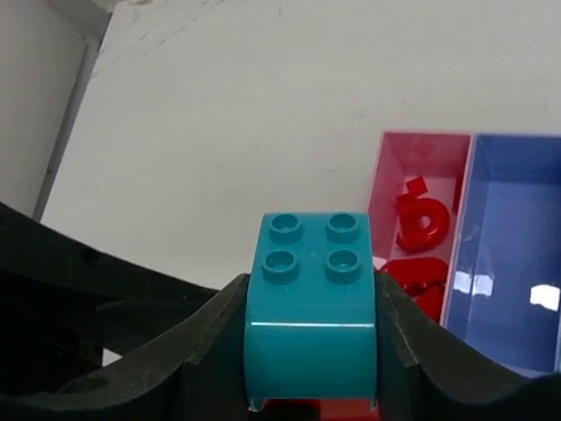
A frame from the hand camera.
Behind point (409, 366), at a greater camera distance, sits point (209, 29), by 58.8 cm.
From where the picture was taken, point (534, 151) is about 37.1 cm away.
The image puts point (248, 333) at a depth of 11.9 cm.
